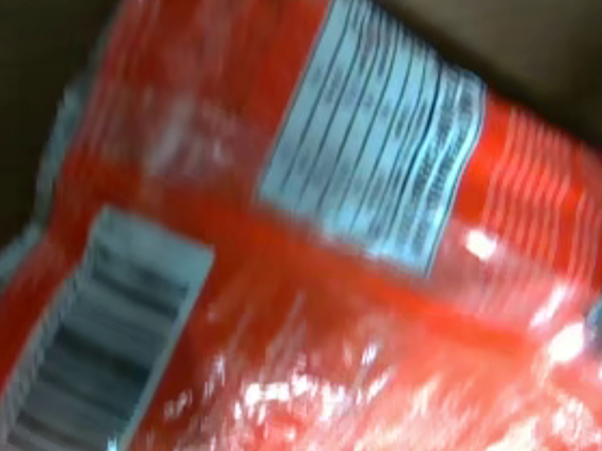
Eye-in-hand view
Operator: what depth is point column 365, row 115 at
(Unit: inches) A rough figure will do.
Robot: 4
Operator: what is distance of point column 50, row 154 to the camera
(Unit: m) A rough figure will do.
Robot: 0.11
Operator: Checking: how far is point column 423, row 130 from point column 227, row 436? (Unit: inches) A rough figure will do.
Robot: 2
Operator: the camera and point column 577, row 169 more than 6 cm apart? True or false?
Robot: True
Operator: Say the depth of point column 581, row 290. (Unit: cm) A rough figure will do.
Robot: 13
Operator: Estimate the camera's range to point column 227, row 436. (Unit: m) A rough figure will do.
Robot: 0.11
